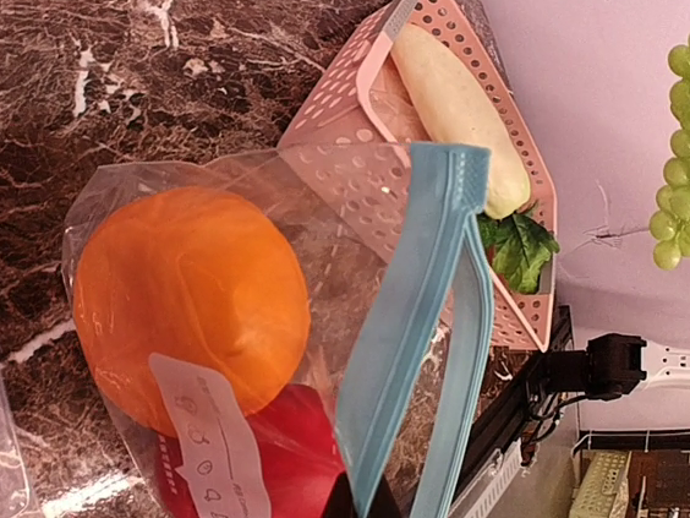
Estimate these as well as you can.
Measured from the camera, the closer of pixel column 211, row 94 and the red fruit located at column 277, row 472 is the red fruit located at column 277, row 472.
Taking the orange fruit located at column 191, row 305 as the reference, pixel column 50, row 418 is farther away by 38 mm.
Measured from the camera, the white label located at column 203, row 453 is 112 mm away.
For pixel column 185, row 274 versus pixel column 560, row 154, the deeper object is pixel column 560, row 154.
